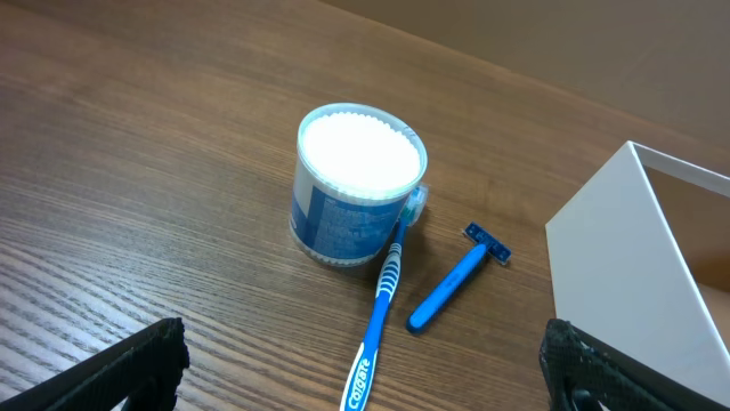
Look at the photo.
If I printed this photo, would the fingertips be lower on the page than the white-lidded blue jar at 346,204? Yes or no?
Yes.
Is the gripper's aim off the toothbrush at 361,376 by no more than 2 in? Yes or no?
No.
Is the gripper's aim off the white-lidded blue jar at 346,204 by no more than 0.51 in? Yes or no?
No.
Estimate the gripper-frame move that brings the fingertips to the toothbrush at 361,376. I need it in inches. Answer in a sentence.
The TCP reaches the toothbrush at 361,376 after a tool-frame translation of 0.1 in to the left, 4.3 in down and 3.1 in forward.
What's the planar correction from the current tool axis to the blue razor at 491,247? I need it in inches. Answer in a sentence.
The alignment correction needed for the blue razor at 491,247 in the gripper's frame is 4.0 in to the right and 3.5 in down.
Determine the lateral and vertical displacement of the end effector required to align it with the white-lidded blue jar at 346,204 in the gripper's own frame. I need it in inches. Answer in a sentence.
Aligning the claw with the white-lidded blue jar at 346,204 in the end effector's frame takes 0.4 in to the left and 0.8 in down.
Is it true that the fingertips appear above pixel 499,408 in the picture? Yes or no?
Yes.
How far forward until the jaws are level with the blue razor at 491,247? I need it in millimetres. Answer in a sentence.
The axial distance from the jaws to the blue razor at 491,247 is 184 mm.
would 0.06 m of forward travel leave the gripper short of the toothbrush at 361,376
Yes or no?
Yes.
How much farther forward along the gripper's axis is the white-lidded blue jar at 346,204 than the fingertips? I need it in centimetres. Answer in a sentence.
The forward offset of the white-lidded blue jar at 346,204 from the gripper's fingertips along the gripper's pointing direction is 12.1 cm.
